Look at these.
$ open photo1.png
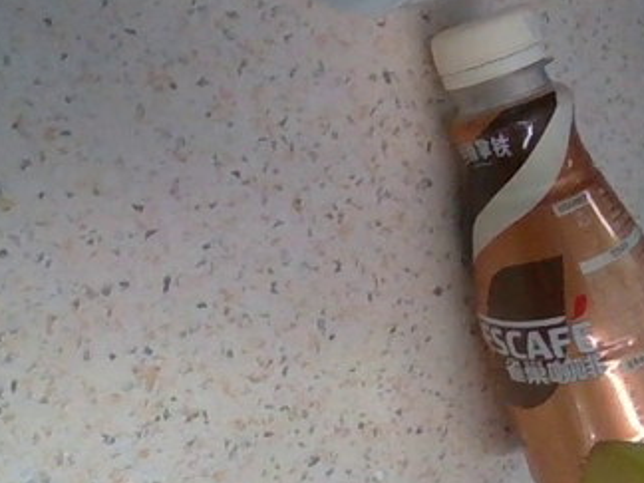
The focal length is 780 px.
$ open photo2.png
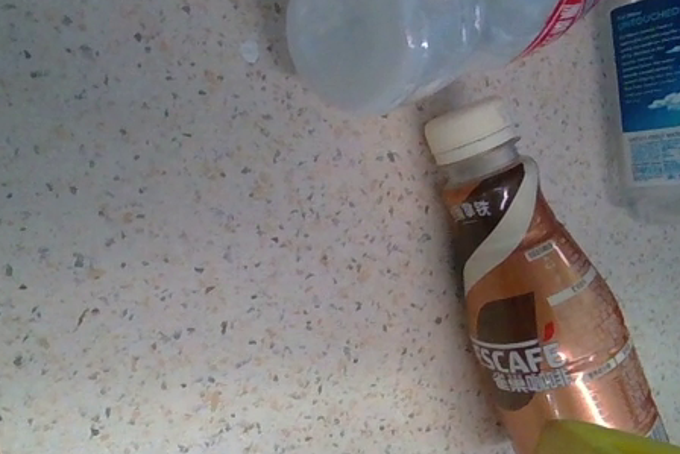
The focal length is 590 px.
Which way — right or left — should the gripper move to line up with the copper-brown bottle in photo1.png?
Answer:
Right
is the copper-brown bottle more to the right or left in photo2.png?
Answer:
Right
